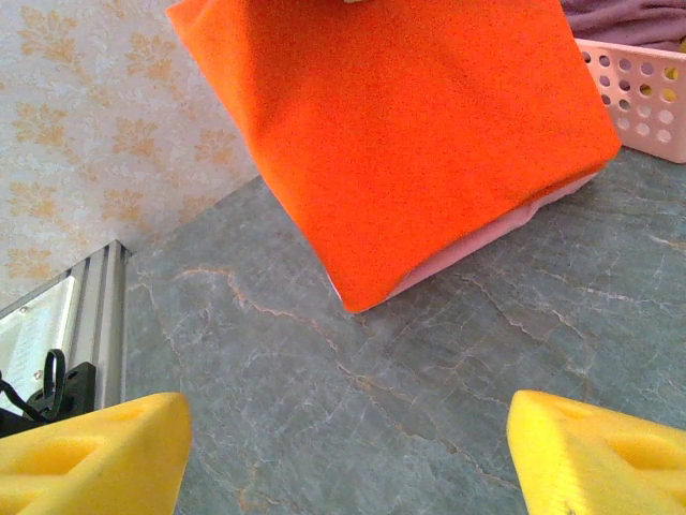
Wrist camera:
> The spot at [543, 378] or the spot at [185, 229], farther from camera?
The spot at [185, 229]
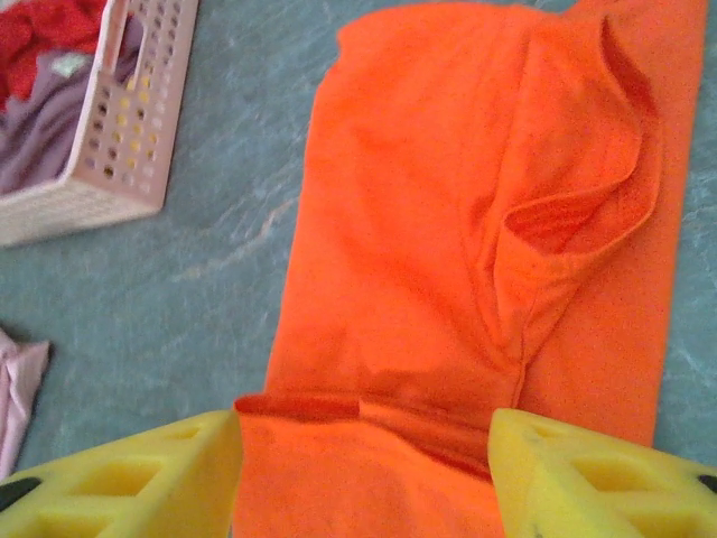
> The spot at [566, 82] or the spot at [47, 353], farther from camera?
The spot at [47, 353]
